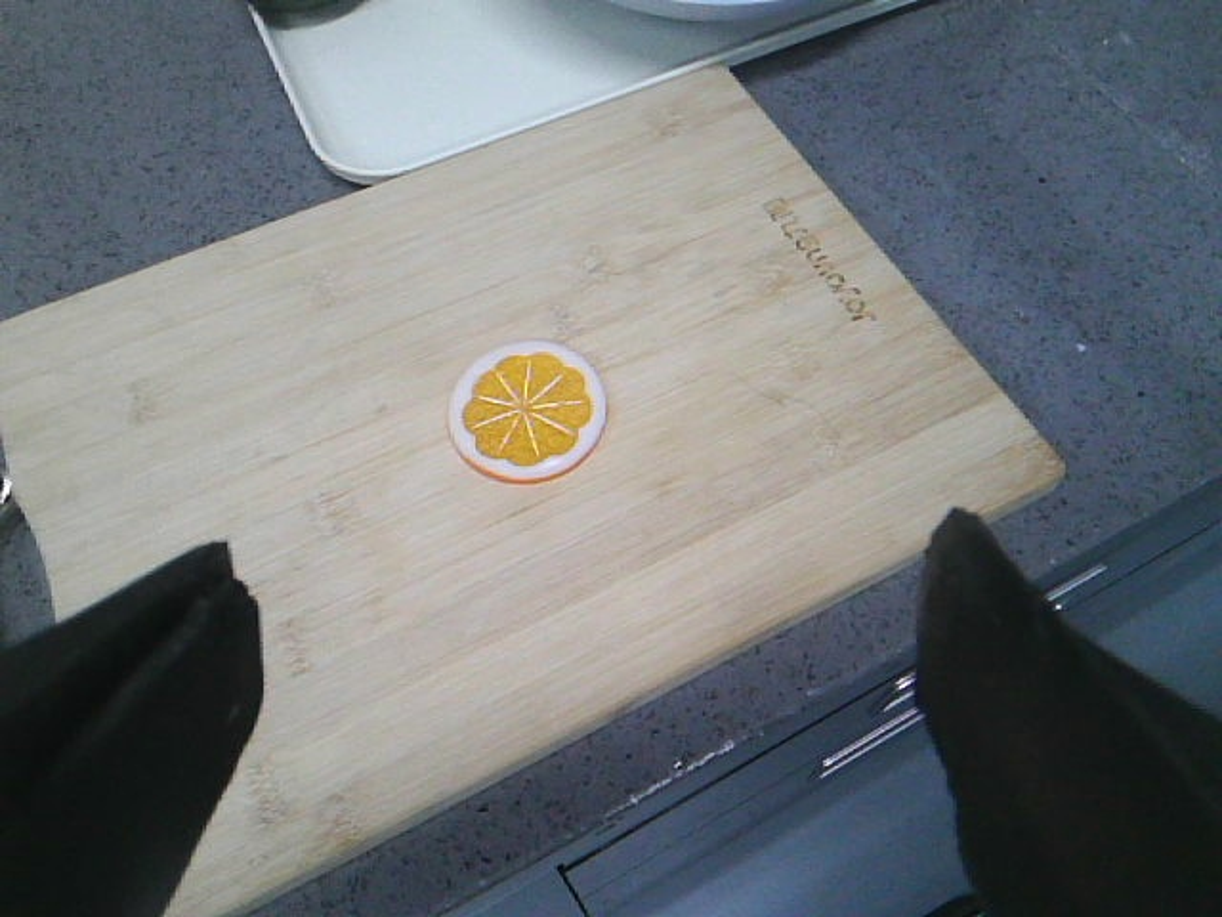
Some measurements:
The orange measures 55 millimetres across.
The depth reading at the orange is 336 millimetres.
